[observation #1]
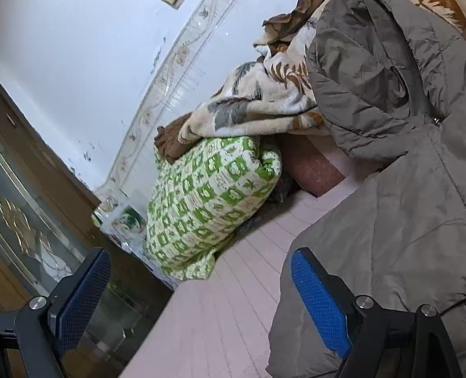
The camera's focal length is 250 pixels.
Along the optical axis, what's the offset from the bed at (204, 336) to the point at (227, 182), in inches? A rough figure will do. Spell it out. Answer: four inches
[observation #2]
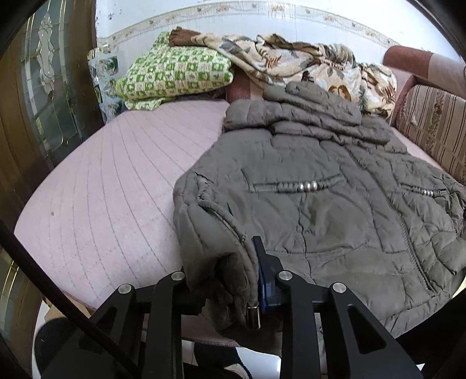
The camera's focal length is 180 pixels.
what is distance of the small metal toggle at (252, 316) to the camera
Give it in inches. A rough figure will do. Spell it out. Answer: three inches
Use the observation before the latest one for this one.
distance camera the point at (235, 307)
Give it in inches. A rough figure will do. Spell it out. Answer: sixteen inches
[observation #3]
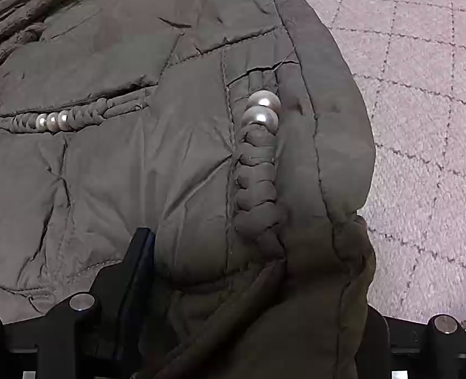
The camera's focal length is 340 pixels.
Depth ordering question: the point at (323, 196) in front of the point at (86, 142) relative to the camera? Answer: yes
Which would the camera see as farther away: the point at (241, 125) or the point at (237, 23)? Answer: the point at (237, 23)
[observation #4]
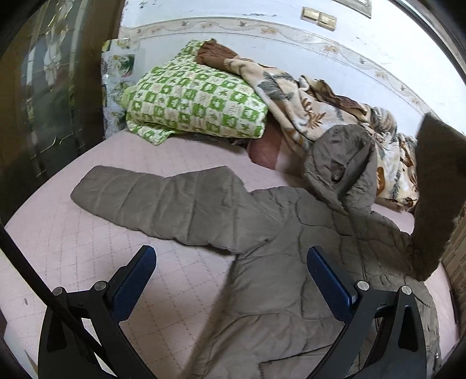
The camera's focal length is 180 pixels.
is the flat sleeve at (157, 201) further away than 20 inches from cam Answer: no
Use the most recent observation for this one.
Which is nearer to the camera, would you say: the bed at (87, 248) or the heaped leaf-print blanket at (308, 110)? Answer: the bed
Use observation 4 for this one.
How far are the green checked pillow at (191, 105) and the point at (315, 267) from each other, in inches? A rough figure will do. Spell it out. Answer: twenty inches
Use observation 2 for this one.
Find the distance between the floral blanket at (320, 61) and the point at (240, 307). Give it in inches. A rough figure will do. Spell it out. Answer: thirty-five inches
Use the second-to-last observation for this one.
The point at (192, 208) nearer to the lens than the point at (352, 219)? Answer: no
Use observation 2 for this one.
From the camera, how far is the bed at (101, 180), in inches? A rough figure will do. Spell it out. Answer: eleven inches
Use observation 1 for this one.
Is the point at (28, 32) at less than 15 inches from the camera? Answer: no
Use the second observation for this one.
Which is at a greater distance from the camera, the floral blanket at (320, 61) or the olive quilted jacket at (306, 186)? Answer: the floral blanket
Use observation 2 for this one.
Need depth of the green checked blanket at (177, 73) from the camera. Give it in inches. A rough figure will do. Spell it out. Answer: twenty-two inches
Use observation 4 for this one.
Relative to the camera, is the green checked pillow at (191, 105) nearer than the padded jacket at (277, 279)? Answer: no
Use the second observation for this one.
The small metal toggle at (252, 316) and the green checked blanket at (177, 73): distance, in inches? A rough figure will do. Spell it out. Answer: twenty-nine inches
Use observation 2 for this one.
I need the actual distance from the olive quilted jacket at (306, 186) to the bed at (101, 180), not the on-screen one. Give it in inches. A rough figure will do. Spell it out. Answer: thirteen inches
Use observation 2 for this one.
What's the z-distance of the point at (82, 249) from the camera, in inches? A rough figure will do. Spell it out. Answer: seven inches
